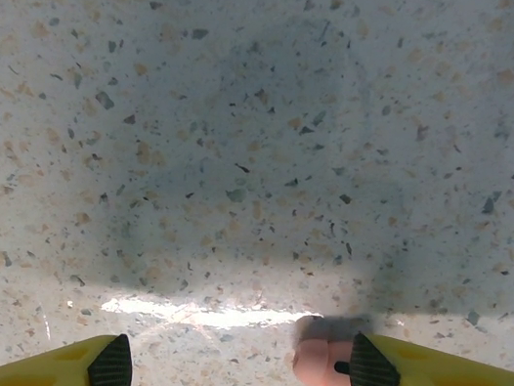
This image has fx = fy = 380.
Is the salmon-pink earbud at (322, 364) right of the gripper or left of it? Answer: right
